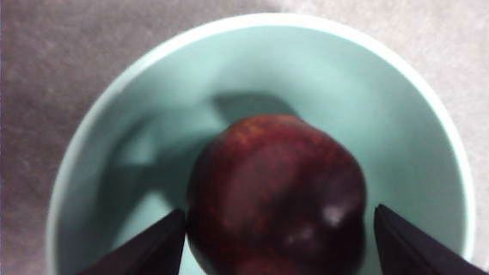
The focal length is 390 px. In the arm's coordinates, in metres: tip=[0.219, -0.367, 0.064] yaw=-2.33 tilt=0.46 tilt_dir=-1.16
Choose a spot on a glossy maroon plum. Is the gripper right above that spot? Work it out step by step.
Glossy maroon plum: at (277, 210)
Going straight down, the gripper lands at: (284, 218)
Offset right in the picture ≈ -0.007 m
Offset up in the picture ≈ 0.006 m
Picture right, in the arm's axes = (cos(yaw), sin(yaw)) = (cos(-2.33), sin(-2.33)) = (-0.688, -0.725)
Picture up, in the arm's axes = (-sin(yaw), cos(yaw)) = (0.725, -0.688)
Move = offset right × picture right + offset up × picture up = -0.007 × (-0.688, -0.725) + 0.006 × (0.725, -0.688) = (0.009, 0.001) m
Target = tip + move = (0.219, -0.367) + (0.009, 0.001) = (0.228, -0.366) m
Length of the move = √(0.009² + 0.001²) = 0.009 m
Lined up (within 0.02 m)? 0.009 < 0.02, so yes
